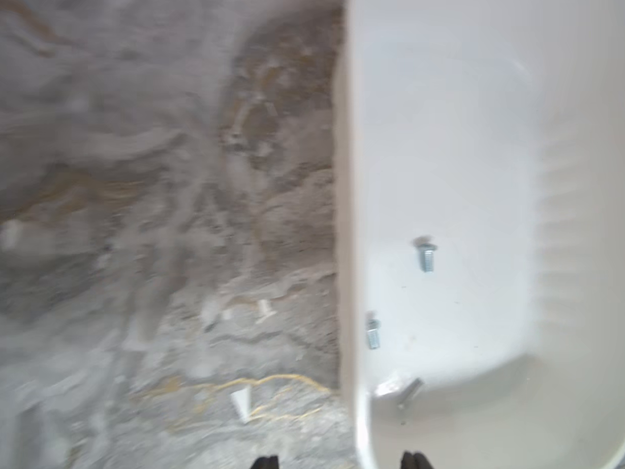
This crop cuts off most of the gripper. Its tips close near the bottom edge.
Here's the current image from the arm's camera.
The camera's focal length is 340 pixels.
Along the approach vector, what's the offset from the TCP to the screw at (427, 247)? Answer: 12.7 cm.
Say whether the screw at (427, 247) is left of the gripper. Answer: No
